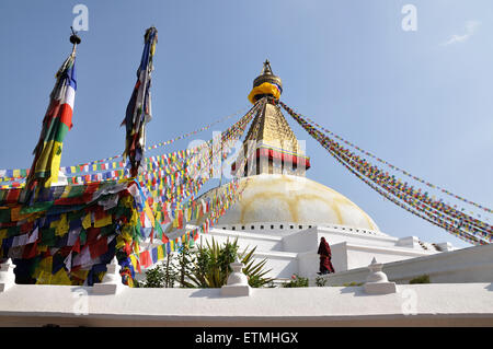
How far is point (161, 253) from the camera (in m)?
8.055
